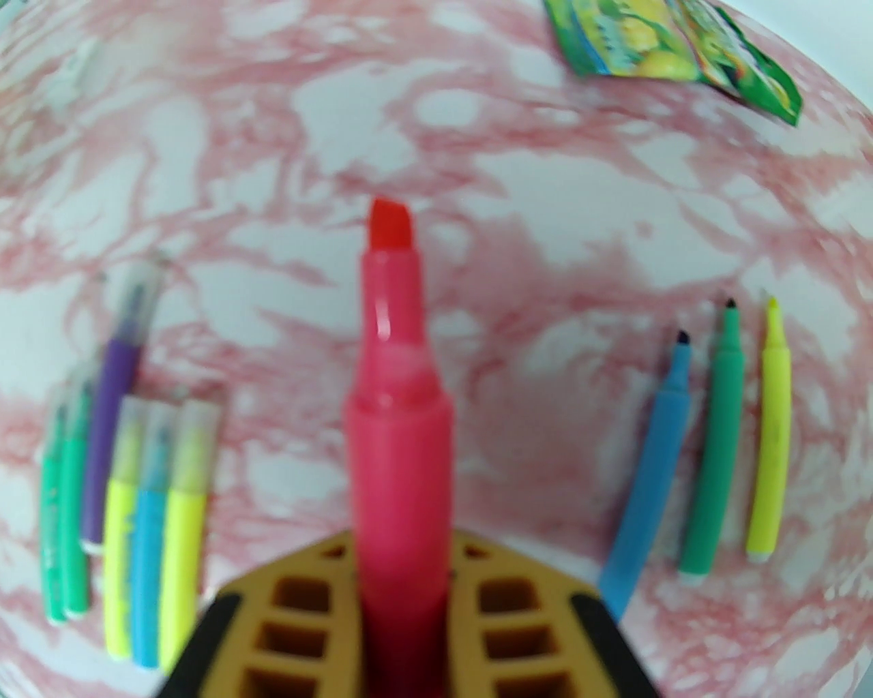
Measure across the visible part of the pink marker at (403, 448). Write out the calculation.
True size ≈ 1.3 cm
Endpoints: (348, 448), (452, 448)
Size in the image = 452 − 348 = 104 px
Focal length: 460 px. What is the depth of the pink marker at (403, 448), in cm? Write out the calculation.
Depth = focal length × true size ÷ size in the image = 460 × 1.3 ÷ 104 = 5.8 cm
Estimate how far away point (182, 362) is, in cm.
16.9
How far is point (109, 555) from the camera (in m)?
0.139
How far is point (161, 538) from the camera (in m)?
0.143
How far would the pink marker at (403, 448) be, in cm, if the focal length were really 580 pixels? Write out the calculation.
Depth = focal length × true size ÷ size in the image = 580 × 1.3 ÷ 104 = 7.2 cm
